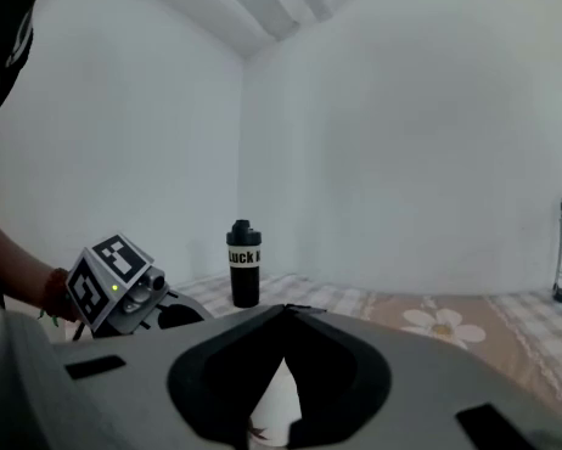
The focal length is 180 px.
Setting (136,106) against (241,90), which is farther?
(241,90)

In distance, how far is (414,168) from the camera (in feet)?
1.40

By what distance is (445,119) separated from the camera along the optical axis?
35.9cm

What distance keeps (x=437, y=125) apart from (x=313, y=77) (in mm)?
479

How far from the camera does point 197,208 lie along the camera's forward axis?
661mm

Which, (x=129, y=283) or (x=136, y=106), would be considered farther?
(x=136, y=106)

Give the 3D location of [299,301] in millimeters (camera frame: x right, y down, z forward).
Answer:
(48, 196, 455)

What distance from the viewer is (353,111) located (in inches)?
20.10

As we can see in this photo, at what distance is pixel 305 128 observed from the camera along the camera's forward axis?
0.61m

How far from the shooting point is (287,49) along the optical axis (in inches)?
25.15

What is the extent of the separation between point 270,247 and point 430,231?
54.2cm

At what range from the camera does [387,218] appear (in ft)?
1.57

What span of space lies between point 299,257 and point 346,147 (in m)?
0.40

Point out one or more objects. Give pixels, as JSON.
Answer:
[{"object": "white cup", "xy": [275, 403]}]

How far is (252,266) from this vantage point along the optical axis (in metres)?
0.43

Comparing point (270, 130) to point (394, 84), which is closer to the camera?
point (394, 84)

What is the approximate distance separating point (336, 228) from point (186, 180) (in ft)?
1.81

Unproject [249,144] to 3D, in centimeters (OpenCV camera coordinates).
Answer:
(-14.0, -36.1, 77.1)
